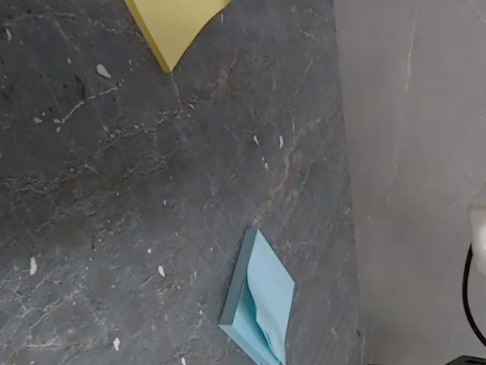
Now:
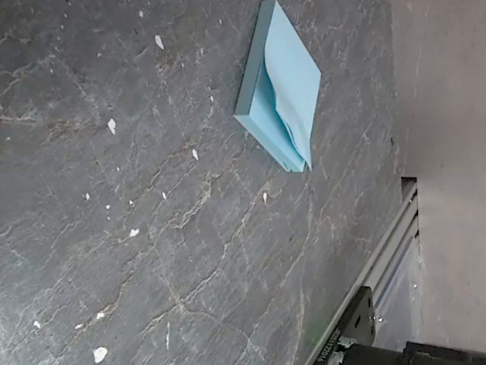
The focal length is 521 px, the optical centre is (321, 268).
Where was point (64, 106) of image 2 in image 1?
[80, 331]
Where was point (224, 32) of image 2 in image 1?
[214, 257]
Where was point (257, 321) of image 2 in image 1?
out of view
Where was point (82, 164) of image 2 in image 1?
out of view
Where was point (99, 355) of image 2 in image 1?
out of view
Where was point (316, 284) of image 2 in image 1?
out of view
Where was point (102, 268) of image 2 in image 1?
out of view
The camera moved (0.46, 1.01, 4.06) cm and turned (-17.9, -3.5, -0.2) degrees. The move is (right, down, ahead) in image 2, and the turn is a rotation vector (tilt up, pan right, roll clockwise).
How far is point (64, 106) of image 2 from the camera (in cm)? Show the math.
In image 1: (80, 331)
Lens distortion: small, but non-square pixels can throw off triangulation
Depth by eye: about 20.8 cm
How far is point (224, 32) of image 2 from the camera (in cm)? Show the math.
In image 1: (214, 257)
Lens distortion: small, but non-square pixels can throw off triangulation
Depth by eye: about 29.7 cm
